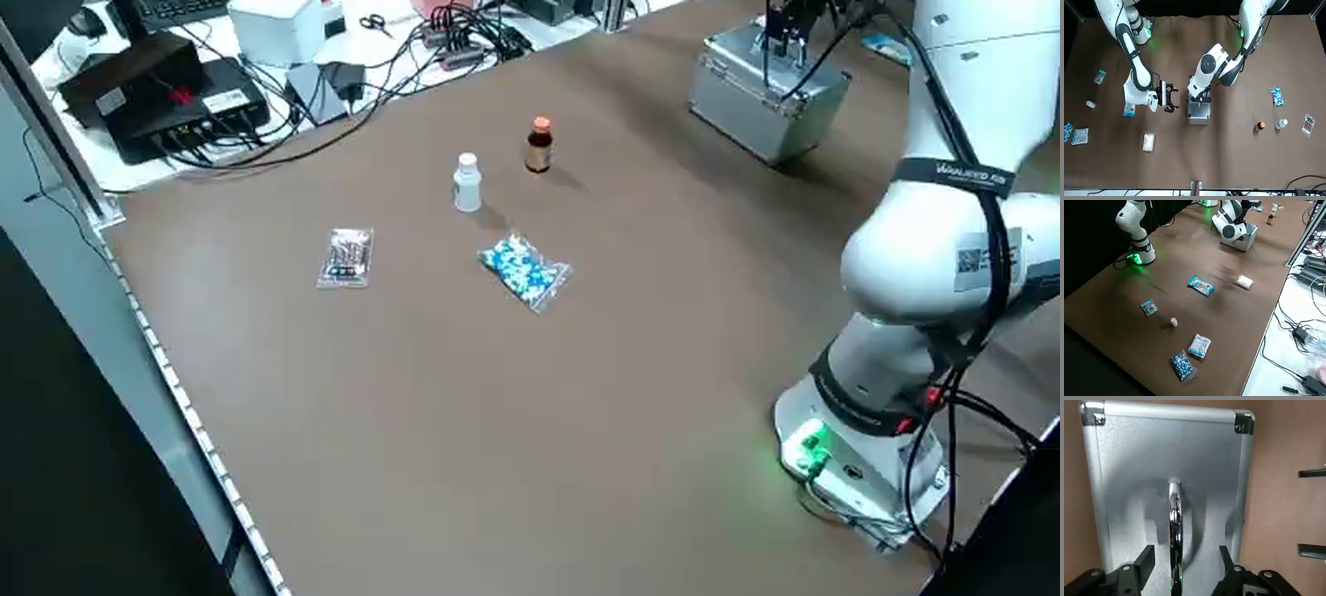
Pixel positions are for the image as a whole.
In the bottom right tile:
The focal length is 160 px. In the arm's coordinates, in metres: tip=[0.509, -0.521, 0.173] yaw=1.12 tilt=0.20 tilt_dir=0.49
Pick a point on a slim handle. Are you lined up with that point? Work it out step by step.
Slim handle: pixel (1174, 519)
Spot straight below the gripper: (1186, 545)
Error right in the picture ≈ -0.011 m
Error up in the picture ≈ 0.043 m
Picture right, in the arm's axes = (cos(yaw), sin(yaw)) = (cos(1.12), sin(1.12)) = (0.436, 0.900)
Picture up, in the arm's axes = (-sin(yaw), cos(yaw)) = (-0.900, 0.436)
Move = error right * picture right + error up * picture up = -0.011 * (0.436, 0.900) + 0.043 * (-0.900, 0.436) = (-0.043, 0.009) m
Target = tip + move = (0.509, -0.521) + (-0.043, 0.009) = (0.466, -0.512) m
Length of the move = sqrt((-0.043)^2 + 0.009^2) = 0.044 m
Lined up (within 0.02 m)? 0.044 >= 0.02, so no
